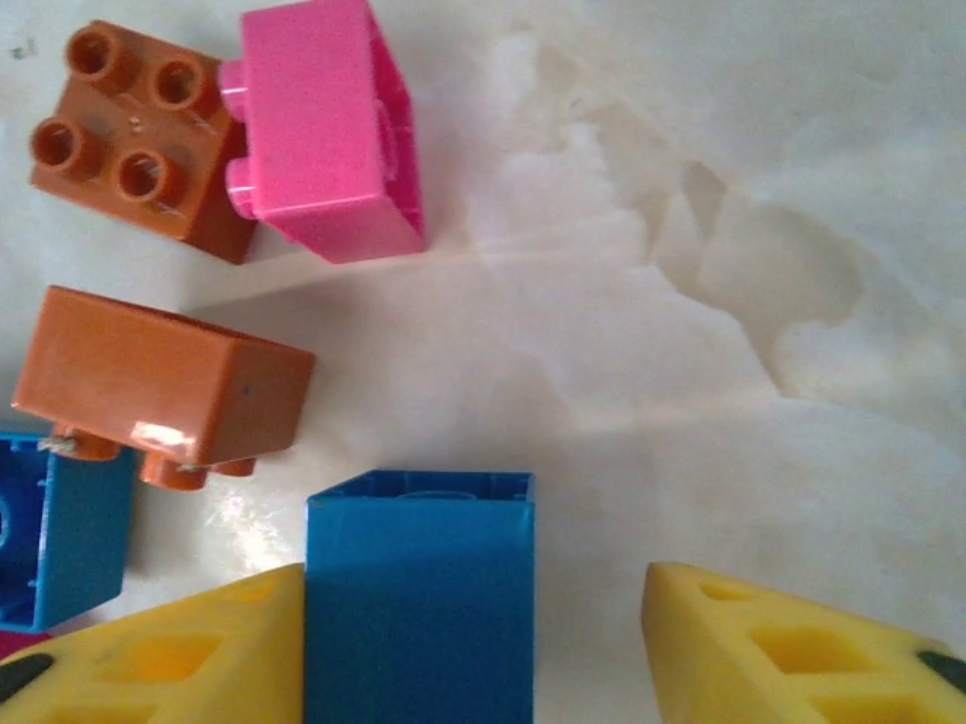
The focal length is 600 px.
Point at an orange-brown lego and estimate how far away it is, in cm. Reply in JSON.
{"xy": [139, 142], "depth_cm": 9.9}
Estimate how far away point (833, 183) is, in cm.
10.8
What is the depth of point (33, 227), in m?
0.12
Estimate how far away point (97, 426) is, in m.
0.09
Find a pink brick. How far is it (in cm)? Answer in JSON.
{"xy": [317, 91], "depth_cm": 8.5}
